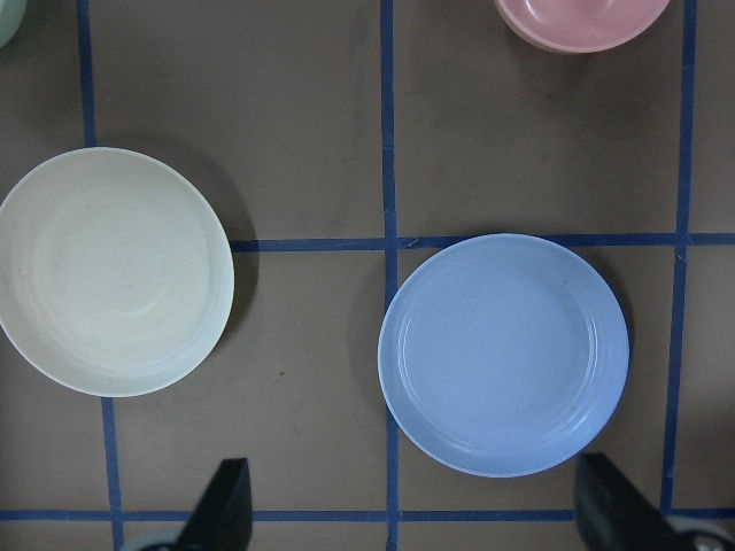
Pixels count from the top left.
Turning the photo upside down by flipping it top to bottom, on which side would the blue plate seen at <503, 343> appear, left or right? Answer: right
Splitting the photo down the middle, which half would be wrong to throw away if the blue plate seen at <503, 343> is needed, right or left? Answer: right
